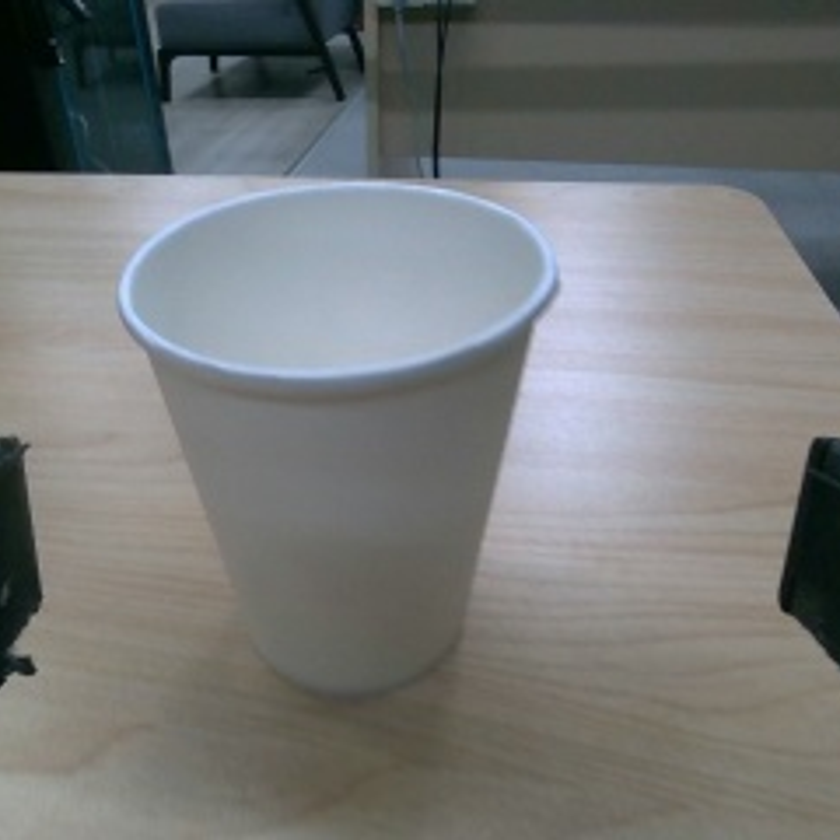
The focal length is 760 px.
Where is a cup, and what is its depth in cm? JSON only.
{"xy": [334, 306], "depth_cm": 17.0}
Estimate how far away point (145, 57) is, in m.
1.932
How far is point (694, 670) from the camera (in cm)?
16.8
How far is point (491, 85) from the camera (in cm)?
136.6
